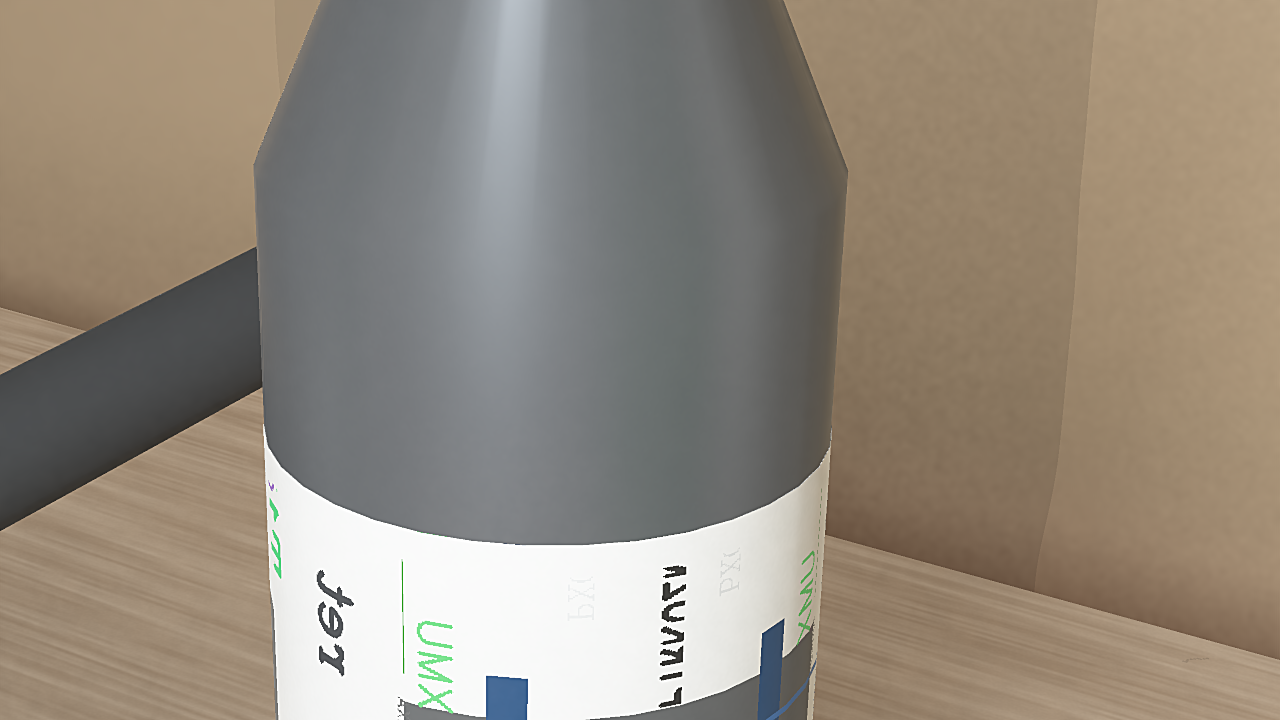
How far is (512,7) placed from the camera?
0.822 feet

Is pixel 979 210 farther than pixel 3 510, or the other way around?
pixel 979 210

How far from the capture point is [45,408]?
0.344 m

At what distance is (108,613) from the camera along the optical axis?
0.549 m

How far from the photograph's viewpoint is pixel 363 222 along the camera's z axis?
255 millimetres

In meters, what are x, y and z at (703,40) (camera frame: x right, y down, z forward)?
(0.007, -0.037, 0.256)

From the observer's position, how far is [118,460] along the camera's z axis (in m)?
0.356

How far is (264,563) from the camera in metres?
0.575

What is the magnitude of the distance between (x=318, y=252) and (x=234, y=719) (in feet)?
0.878

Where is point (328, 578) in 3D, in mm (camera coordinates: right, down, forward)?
(-39, 27, 277)

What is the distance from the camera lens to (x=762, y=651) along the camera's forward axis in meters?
0.284

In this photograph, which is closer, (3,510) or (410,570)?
(410,570)

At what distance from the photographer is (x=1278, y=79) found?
0.570 m

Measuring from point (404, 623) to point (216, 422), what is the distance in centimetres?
39.7

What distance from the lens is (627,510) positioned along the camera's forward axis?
264 mm

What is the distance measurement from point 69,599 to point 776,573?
31.9cm

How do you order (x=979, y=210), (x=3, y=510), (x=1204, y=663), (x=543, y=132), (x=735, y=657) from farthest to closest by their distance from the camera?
(x=979, y=210), (x=1204, y=663), (x=3, y=510), (x=735, y=657), (x=543, y=132)

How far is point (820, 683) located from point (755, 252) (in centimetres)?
28.4

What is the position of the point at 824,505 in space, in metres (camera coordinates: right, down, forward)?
(0.024, 0.019, 0.294)

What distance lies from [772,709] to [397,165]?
8.9 cm

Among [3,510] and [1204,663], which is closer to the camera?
[3,510]

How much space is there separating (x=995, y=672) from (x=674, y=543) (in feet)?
0.931

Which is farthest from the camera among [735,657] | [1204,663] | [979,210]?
[979,210]
